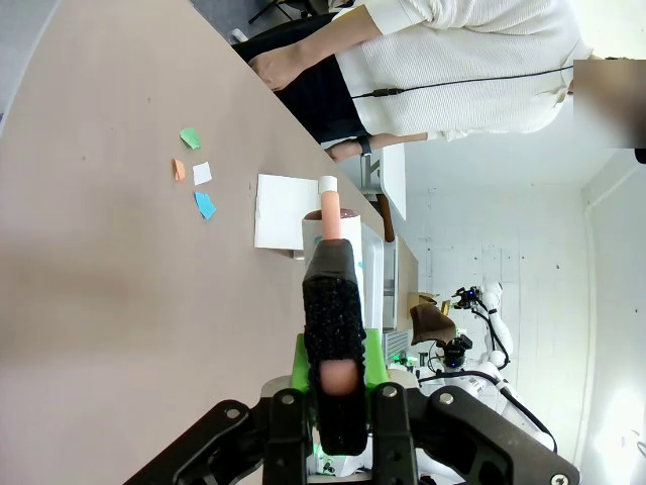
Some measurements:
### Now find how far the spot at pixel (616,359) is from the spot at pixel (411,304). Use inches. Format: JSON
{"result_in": 89.8}

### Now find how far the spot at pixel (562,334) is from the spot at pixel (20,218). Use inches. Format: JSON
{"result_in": 174.4}

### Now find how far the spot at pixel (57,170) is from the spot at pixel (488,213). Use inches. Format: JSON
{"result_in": 176.7}

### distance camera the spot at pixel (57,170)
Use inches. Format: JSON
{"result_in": 8.1}

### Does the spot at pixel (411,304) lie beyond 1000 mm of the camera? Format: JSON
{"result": true}

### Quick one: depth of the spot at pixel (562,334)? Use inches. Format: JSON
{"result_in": 137.1}

